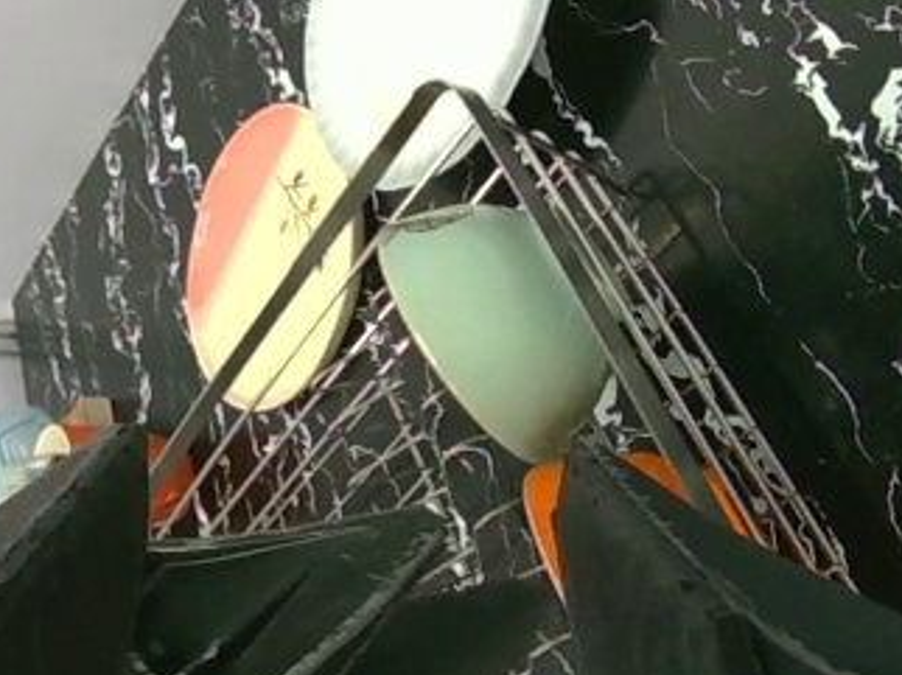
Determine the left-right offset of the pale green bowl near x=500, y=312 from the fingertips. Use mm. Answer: right: 56 mm
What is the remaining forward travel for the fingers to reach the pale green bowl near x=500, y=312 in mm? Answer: 186 mm
